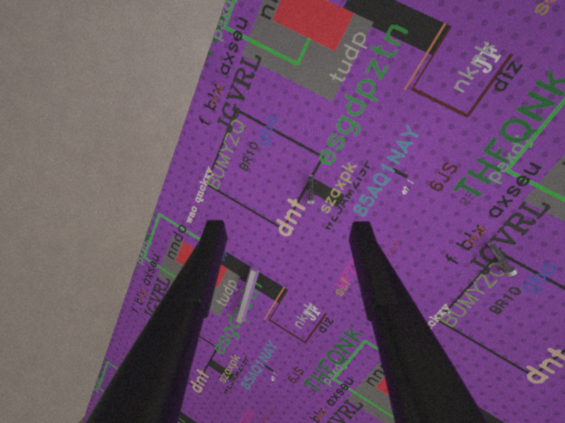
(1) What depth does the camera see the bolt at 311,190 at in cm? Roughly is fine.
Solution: Close to 20 centimeters.
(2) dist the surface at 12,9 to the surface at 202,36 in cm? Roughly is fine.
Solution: 94 centimeters or so.
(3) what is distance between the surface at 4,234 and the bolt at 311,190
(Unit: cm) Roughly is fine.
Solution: I'd say 210 centimeters.
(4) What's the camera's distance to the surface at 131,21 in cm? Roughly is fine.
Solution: The depth is 98 centimeters.
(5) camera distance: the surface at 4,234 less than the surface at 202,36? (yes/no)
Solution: No.
